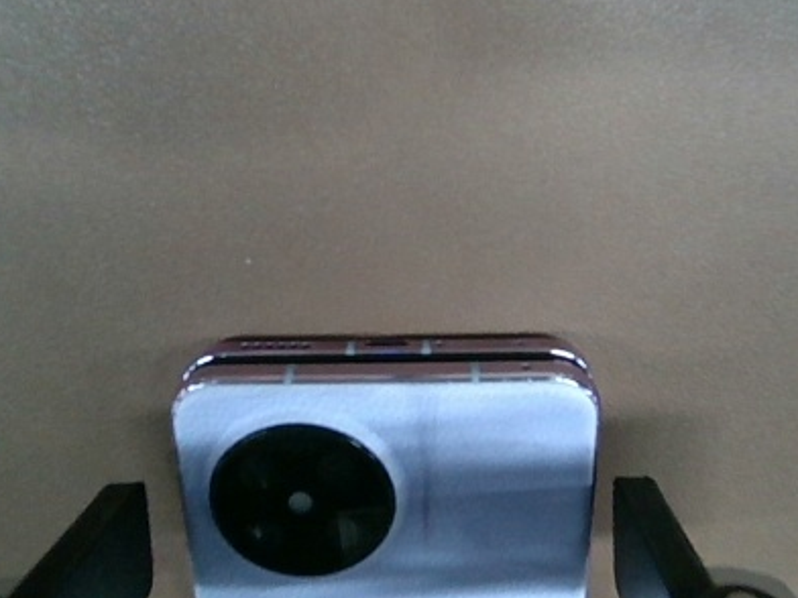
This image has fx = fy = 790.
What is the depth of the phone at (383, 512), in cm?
13.7
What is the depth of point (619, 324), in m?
0.143
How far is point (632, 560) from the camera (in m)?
0.134
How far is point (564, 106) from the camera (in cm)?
13.1
